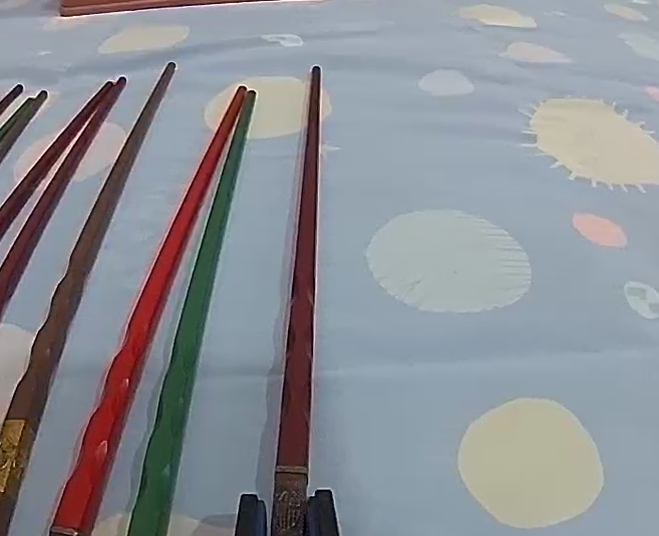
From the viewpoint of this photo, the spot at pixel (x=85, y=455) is 0.132 m away.
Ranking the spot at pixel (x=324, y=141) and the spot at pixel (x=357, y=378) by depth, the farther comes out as the spot at pixel (x=324, y=141).
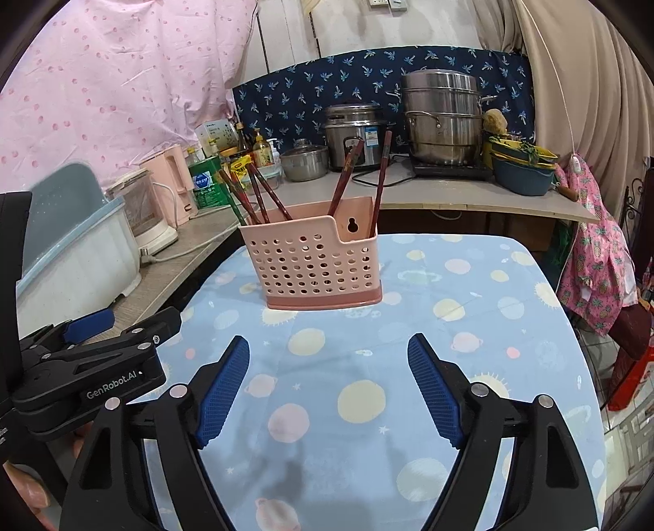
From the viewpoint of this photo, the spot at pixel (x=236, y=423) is 0.245 m away.
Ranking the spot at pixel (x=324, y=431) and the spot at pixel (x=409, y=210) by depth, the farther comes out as the spot at pixel (x=409, y=210).
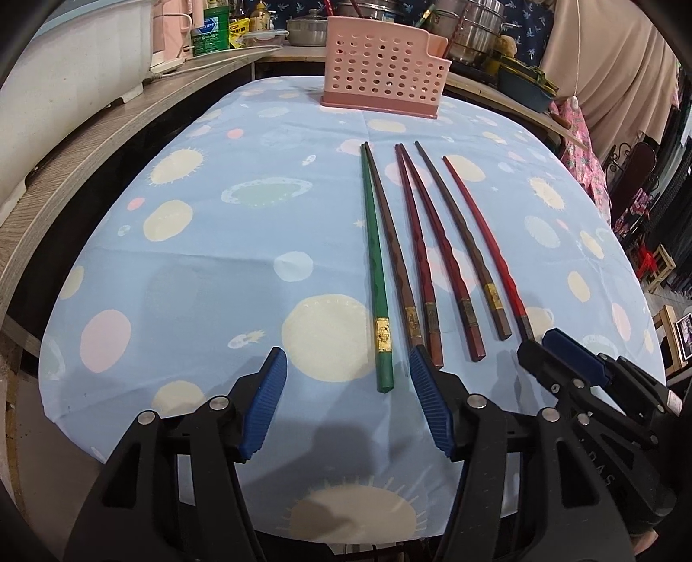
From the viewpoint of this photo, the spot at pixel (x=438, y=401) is 0.081 m away.
